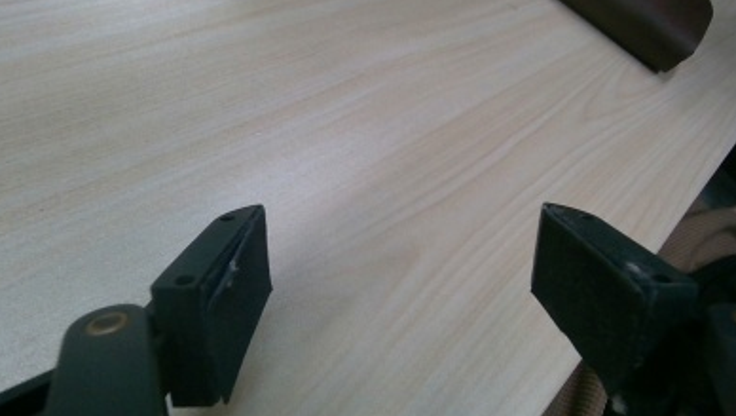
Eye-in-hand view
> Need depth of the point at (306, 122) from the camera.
16.2 centimetres
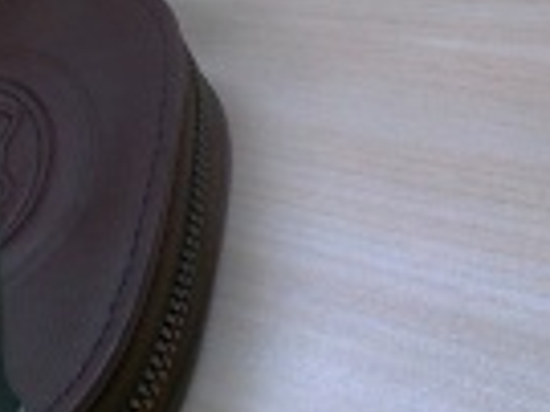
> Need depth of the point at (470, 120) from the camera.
16.7 centimetres
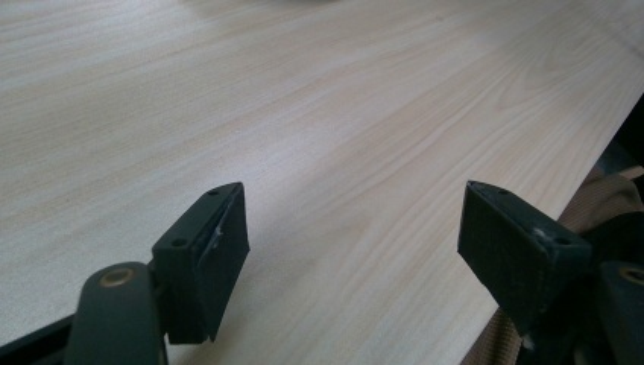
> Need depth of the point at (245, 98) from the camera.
16.3 centimetres
